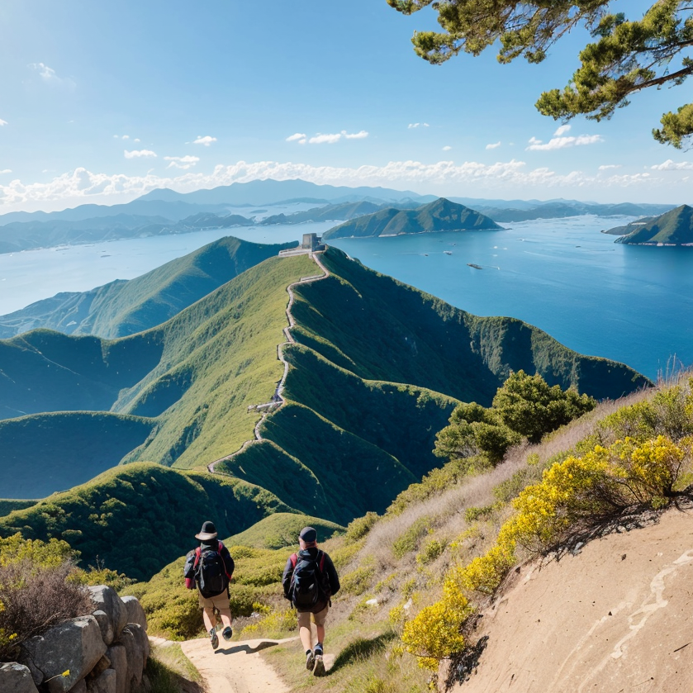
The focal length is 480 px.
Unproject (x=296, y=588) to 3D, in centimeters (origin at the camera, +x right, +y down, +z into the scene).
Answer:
(-77, 373, 732)

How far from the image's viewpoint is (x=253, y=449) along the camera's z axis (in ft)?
195

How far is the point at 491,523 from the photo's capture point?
7.43 meters

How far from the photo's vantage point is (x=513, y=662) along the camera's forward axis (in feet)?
13.9

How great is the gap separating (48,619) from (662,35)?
523 inches

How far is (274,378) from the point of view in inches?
2975

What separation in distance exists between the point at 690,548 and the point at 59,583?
6387 mm

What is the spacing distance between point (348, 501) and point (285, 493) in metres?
12.0

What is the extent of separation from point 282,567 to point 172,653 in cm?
797

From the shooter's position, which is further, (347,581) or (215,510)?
(215,510)

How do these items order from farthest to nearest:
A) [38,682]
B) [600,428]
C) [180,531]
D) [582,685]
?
[180,531] → [600,428] → [38,682] → [582,685]

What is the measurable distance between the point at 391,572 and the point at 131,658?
5.47 meters

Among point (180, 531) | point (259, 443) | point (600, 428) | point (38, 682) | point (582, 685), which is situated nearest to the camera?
point (582, 685)

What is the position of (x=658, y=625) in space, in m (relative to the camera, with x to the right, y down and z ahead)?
(2.28, 2.04, 3.50)

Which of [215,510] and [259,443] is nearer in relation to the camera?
[215,510]

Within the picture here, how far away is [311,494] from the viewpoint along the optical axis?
59270 millimetres

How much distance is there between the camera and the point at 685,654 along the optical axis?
10.3 ft

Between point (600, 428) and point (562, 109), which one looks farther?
point (562, 109)

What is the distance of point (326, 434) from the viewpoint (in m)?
70.9

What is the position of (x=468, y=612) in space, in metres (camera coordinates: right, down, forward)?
(1.35, 2.96, 5.29)

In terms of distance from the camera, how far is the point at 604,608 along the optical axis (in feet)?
13.1

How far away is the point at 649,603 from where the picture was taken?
12.3 feet

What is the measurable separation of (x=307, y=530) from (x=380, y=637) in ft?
6.01
